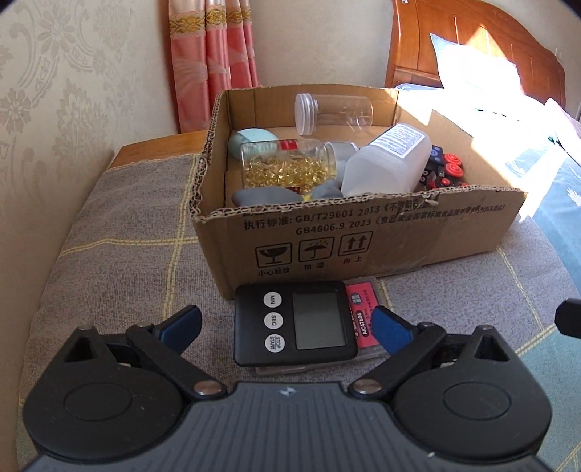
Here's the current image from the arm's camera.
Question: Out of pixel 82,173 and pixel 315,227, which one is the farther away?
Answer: pixel 82,173

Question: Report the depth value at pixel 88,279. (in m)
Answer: 0.181

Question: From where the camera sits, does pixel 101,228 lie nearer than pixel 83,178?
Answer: yes

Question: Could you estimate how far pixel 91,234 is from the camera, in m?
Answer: 0.217

